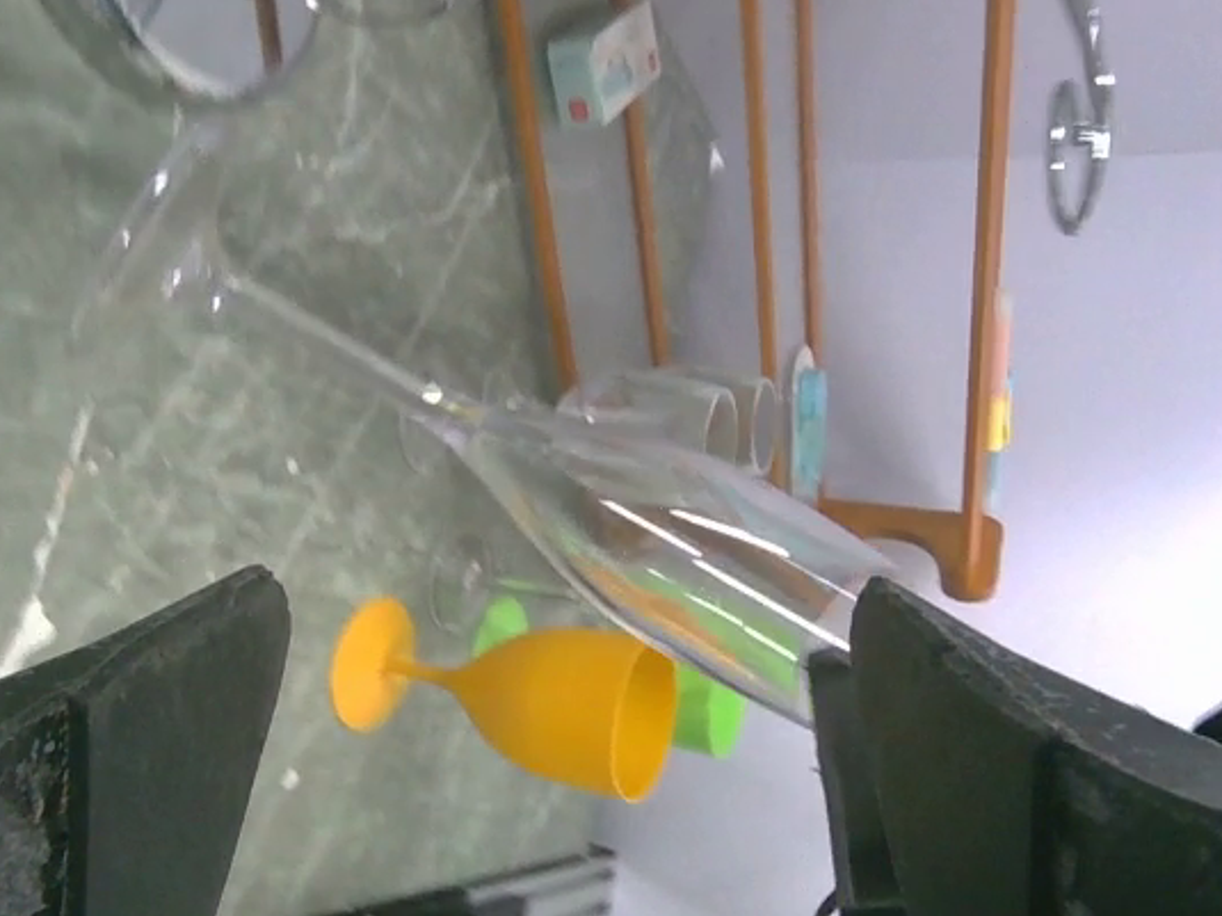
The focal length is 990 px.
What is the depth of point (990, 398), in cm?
67.2
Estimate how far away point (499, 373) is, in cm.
64.8
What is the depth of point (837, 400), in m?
0.945
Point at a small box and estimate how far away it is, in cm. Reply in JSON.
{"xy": [604, 53], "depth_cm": 63.2}
